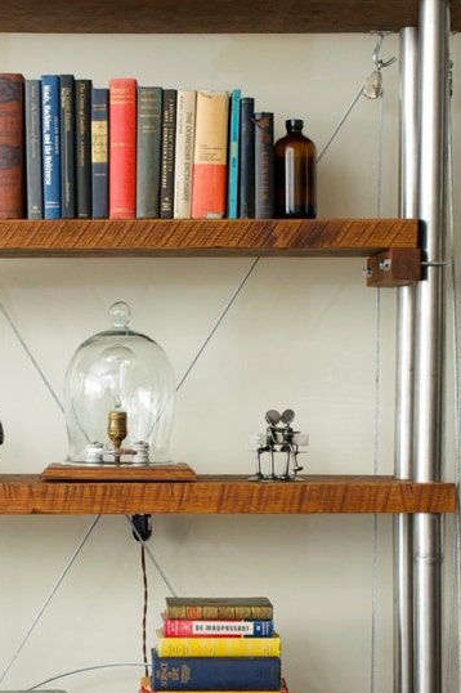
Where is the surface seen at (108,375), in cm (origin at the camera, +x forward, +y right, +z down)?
(226, -21, 5)

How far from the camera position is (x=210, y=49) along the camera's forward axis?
245cm

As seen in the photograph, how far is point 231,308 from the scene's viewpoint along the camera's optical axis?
2431mm

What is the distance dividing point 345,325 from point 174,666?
720 mm

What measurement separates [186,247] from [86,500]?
434 mm

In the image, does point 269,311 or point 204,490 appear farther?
point 269,311

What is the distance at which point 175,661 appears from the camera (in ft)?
6.89

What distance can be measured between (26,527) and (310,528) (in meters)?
0.52

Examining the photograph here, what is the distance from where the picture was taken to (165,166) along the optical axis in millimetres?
2185

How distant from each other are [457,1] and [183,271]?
0.64 meters

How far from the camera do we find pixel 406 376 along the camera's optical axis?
227 centimetres

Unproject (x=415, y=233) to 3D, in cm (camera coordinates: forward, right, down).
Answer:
(217, 29, -18)

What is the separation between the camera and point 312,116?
2455mm

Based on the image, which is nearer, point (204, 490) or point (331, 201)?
point (204, 490)

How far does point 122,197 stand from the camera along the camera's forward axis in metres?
2.17

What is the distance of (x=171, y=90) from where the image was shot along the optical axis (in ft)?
7.20

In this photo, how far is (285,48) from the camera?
8.09 feet

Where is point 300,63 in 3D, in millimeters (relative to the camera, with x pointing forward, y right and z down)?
(2466, 123, -504)

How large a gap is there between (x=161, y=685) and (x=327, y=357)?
0.69 meters

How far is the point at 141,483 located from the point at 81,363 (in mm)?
307
